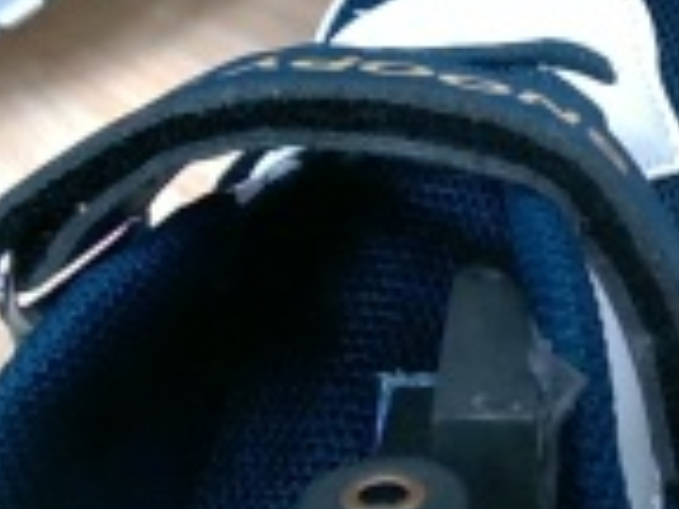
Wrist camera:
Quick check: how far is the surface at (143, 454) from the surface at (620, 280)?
approx 54 mm

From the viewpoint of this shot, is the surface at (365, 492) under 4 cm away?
No

